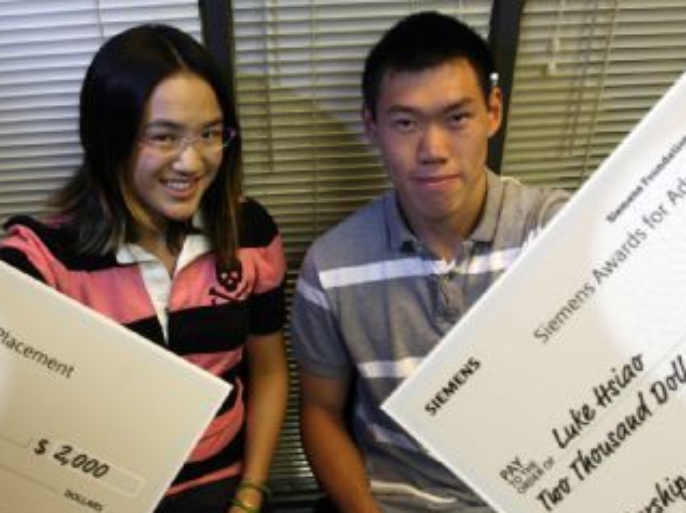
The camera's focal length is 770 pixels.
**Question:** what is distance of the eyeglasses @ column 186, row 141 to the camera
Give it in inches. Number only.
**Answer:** 38.4

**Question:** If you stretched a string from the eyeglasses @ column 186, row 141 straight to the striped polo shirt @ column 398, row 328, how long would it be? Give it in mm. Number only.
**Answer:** 383

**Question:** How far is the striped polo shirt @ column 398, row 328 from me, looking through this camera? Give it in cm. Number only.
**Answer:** 106.4

